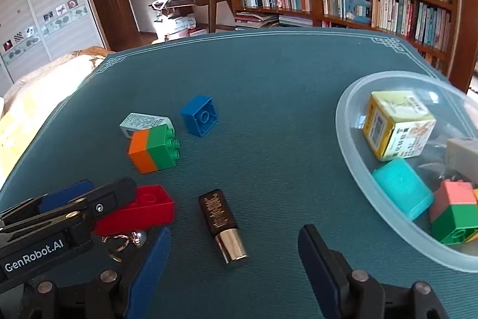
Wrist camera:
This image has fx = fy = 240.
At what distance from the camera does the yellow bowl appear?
No yellow bowl in view, so I can't say.
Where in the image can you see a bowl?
x=354, y=150
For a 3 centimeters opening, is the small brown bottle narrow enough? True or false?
true
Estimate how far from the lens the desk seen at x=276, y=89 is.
28.3 centimeters
